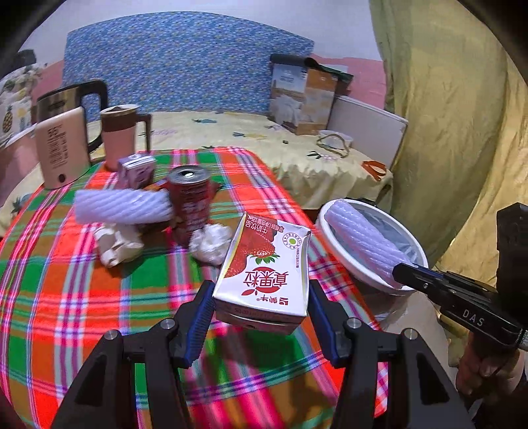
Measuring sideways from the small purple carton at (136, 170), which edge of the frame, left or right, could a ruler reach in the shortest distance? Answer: Left
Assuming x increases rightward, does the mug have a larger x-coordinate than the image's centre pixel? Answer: No
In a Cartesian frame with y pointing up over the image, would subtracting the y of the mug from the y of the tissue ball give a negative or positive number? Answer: Negative
